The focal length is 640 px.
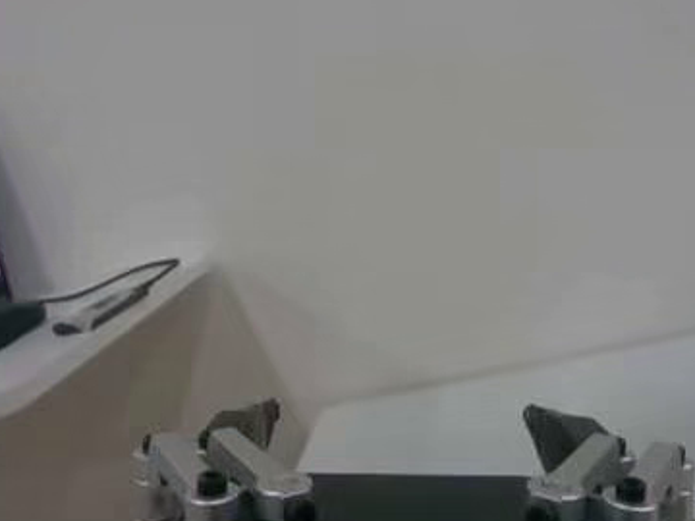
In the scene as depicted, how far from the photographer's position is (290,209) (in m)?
0.70

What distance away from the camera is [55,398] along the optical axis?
0.82 m

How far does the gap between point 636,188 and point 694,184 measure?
5.5 cm

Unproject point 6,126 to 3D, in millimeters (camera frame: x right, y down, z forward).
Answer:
(-391, -154, 748)

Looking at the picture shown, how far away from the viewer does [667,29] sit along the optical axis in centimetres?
59.1

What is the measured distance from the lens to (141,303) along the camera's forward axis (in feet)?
1.85

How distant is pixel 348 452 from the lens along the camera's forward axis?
0.61 meters

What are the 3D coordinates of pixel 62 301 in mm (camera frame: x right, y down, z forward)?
(-295, 43, 674)

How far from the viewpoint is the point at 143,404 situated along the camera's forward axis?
797mm

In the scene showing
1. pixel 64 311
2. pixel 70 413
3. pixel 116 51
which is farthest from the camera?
pixel 70 413

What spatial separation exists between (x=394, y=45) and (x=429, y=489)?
1.815ft

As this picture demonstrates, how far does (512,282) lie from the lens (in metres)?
0.67

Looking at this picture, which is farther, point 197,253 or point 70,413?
point 70,413

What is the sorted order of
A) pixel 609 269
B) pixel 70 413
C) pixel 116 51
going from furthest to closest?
pixel 70 413, pixel 116 51, pixel 609 269

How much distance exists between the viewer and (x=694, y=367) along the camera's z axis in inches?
22.64

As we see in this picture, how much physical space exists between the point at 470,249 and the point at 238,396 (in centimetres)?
32.8

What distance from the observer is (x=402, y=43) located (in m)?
0.64

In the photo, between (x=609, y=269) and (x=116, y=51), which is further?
(x=116, y=51)

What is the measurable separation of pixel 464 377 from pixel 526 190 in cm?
21.5

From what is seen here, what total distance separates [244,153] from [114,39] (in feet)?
0.61

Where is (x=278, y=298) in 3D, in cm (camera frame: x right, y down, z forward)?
(-7.7, 4.3, 72.9)

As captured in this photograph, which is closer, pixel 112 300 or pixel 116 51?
pixel 112 300
